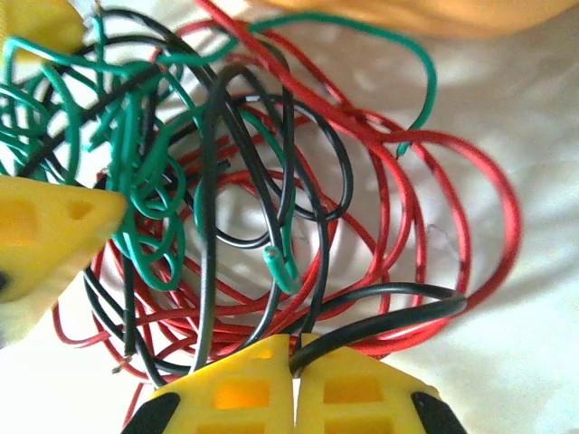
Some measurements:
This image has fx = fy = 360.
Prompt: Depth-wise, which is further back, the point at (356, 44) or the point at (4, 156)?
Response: Given the point at (356, 44) and the point at (4, 156), the farther one from the lens is the point at (4, 156).

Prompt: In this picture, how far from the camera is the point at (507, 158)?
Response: The distance between the lens and the point at (507, 158) is 0.119 m.

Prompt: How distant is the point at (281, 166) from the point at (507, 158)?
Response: The vector from the point at (507, 158) to the point at (281, 166) has a length of 0.078 m.

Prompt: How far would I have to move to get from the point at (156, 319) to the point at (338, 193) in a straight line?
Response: A string stretched from the point at (156, 319) to the point at (338, 193) would measure 0.084 m.

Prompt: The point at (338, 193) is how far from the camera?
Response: The distance between the lens and the point at (338, 193) is 0.133 m.

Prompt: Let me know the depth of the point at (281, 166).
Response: The estimated depth of the point at (281, 166) from the camera is 0.137 m.

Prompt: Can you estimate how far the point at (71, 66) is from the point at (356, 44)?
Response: The segment joining the point at (356, 44) and the point at (71, 66) has a length of 0.099 m.

